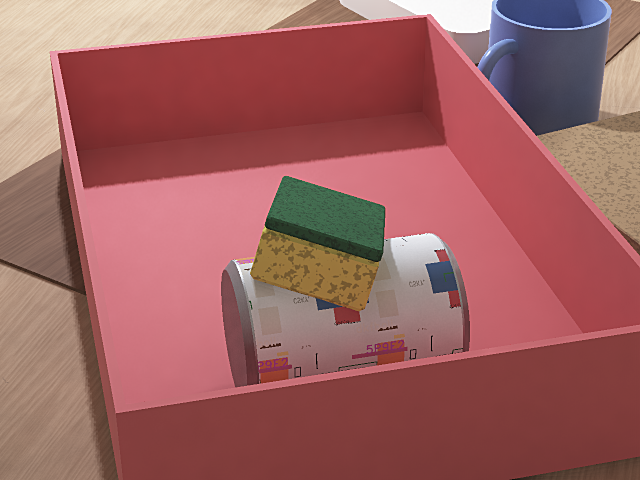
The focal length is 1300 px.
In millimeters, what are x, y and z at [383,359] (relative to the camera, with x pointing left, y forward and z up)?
(-30, 615, -57)

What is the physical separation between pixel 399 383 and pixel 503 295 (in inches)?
7.37

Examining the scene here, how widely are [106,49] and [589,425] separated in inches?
16.46

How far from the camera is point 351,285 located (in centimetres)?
60.2

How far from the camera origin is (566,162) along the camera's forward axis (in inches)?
31.67

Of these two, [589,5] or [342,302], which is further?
[589,5]

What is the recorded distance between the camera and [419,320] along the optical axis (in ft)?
2.012

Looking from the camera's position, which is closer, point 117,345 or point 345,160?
point 117,345

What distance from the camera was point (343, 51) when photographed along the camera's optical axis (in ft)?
2.914

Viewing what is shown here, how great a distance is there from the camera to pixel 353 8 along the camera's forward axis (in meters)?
1.098

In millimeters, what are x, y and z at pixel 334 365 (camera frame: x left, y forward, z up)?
(-7, 609, -59)

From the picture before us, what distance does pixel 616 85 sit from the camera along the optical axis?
38.49 inches

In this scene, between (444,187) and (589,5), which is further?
(589,5)

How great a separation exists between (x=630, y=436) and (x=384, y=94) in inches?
14.79

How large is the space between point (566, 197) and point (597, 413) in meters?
0.143

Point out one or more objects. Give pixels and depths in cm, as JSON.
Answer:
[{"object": "sponge", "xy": [321, 243], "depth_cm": 59.7}, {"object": "can", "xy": [341, 336], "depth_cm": 60.6}]

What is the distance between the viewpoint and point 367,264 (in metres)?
0.598

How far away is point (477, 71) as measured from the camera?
813mm
